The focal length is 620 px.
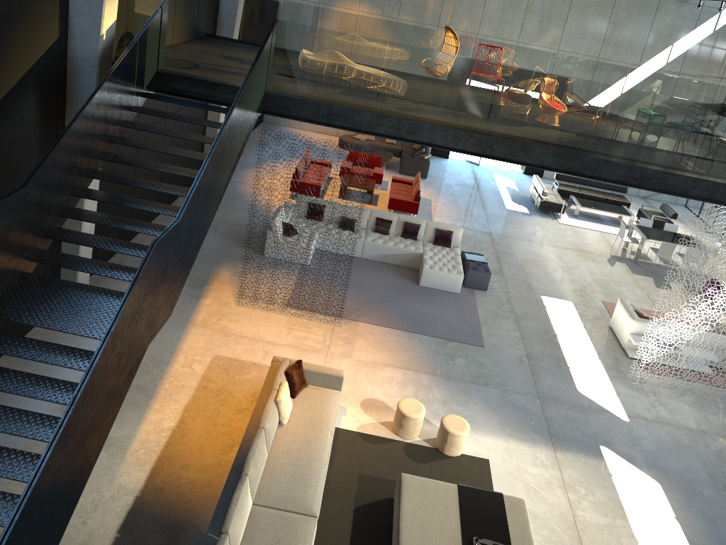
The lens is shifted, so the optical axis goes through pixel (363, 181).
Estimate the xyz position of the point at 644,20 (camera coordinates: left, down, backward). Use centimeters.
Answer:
(-944, -539, -2089)

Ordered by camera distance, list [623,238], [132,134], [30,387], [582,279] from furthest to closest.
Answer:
1. [623,238]
2. [582,279]
3. [132,134]
4. [30,387]

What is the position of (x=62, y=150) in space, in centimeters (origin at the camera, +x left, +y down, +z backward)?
(356, -36, -736)

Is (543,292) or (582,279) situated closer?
(543,292)

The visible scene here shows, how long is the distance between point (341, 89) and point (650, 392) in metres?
10.4

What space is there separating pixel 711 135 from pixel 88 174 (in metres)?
11.1

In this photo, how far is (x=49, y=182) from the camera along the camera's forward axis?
722cm

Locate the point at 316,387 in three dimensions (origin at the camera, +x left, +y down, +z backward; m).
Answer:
(0.64, 2.85, -8.64)

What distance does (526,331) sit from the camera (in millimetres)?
11921

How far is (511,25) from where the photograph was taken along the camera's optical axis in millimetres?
21289

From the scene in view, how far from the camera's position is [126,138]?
8.86 meters

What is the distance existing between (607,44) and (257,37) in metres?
16.3

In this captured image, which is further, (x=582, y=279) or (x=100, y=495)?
(x=582, y=279)

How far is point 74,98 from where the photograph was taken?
8.91 m

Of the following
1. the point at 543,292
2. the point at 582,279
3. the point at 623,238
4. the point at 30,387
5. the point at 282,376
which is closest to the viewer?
the point at 30,387

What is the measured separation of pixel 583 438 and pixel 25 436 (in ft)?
24.4

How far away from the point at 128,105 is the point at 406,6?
14216mm

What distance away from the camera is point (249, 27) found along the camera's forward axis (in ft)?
97.4

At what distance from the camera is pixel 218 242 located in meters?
13.1

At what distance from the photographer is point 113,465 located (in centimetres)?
723

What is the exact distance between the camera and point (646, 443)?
938 centimetres

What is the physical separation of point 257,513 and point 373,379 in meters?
3.41

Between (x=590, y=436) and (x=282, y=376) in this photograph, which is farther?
(x=590, y=436)
